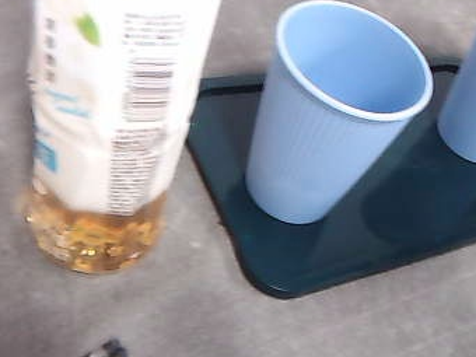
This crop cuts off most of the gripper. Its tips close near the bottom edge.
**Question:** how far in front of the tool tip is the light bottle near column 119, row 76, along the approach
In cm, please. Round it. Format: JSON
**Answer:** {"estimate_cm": 12}

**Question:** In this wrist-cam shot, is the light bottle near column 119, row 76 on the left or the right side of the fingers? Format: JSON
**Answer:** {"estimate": "left"}

